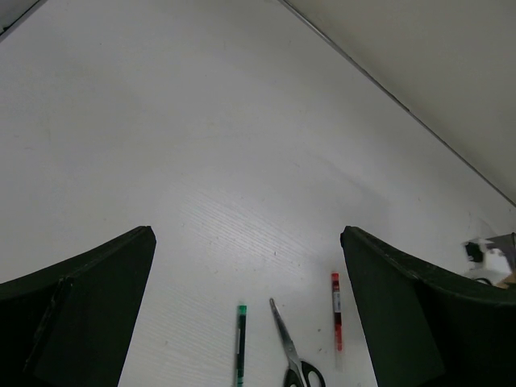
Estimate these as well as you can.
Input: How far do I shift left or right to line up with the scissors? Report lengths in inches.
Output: right by 2.3 inches
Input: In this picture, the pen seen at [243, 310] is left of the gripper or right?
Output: left
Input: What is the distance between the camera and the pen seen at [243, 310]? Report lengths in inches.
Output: 16.1 inches
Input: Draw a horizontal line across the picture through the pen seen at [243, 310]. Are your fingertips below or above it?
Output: above
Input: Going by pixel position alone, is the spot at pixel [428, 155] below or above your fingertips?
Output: above
